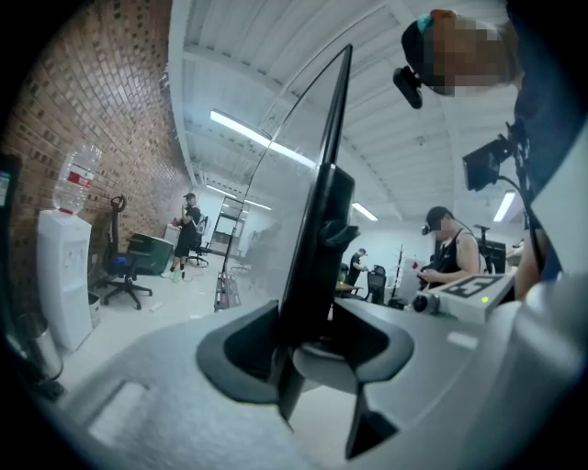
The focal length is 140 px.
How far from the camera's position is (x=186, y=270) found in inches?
91.59

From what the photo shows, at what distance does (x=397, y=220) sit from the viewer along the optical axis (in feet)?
10.594

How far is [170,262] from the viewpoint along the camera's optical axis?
207.6 cm

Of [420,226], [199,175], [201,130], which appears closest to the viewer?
[201,130]

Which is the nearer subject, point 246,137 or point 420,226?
point 246,137

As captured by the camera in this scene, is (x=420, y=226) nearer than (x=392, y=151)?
No

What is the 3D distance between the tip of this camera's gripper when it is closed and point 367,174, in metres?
2.419

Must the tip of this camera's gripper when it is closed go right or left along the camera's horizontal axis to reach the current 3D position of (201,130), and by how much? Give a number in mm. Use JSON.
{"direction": "left", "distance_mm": 1716}

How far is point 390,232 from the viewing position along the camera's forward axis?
128.43 inches

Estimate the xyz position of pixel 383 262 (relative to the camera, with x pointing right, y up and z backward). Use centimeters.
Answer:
(217.1, -71.4, -310.6)

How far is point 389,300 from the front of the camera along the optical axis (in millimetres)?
2108

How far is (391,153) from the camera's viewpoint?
1600 mm

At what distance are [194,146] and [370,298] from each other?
180.65 inches

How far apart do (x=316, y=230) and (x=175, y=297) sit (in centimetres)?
212.0

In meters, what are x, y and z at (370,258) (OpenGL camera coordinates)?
(1.954, -0.657, -3.386)

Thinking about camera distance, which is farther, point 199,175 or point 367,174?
point 199,175

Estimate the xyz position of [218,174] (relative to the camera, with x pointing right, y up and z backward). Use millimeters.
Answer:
(-2070, 1553, -3191)

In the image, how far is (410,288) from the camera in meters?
2.194

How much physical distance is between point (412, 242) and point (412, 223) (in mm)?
526

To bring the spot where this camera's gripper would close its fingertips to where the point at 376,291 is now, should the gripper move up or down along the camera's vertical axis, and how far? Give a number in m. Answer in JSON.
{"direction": "down", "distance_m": 0.787}

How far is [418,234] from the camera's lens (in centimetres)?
270.7

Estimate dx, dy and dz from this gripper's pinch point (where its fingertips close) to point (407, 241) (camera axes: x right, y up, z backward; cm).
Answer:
(268.8, -14.7, -274.0)

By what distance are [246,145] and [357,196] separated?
263.5 cm

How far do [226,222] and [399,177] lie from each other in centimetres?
432.3

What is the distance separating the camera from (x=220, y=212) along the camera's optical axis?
377.2cm

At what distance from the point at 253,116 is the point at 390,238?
391.1 cm

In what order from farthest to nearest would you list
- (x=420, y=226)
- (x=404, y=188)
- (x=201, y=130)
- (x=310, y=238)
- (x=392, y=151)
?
(x=420, y=226) > (x=404, y=188) > (x=201, y=130) > (x=392, y=151) > (x=310, y=238)
